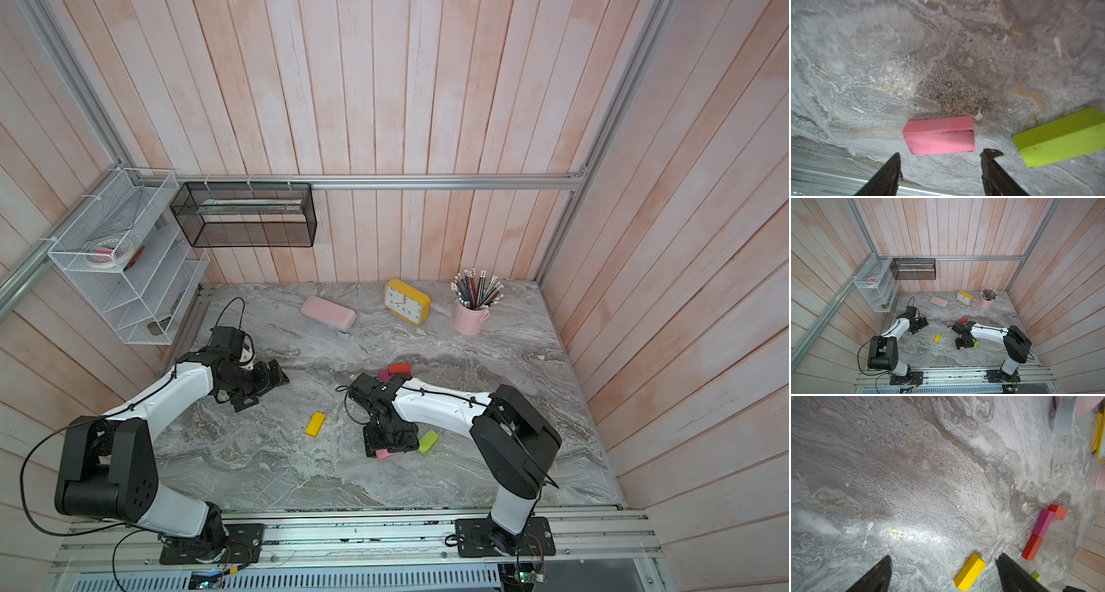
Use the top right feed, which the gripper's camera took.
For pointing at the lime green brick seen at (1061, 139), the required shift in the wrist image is up.
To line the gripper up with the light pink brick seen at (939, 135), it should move 2 millimeters left and 23 millimeters up.
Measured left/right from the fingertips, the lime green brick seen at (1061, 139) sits 88 millimeters right.
